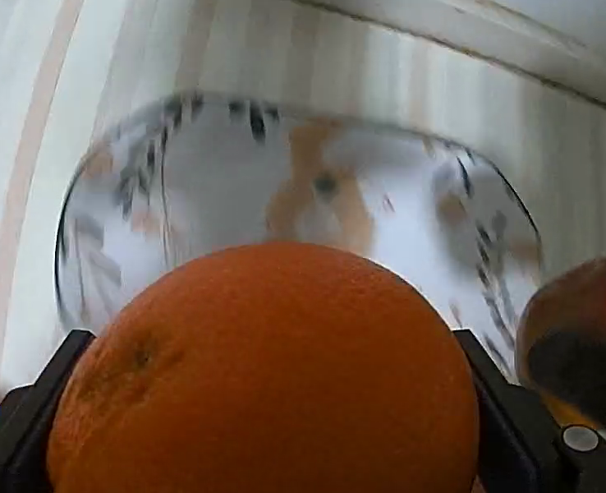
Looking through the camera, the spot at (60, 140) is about 9.8 inches away.
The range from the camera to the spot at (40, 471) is 2.9 inches.
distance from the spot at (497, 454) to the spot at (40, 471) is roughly 3.2 inches
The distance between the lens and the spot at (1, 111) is 9.5 inches.
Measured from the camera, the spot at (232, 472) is 2.5 inches away.
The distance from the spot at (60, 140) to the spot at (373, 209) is 7.2 inches.
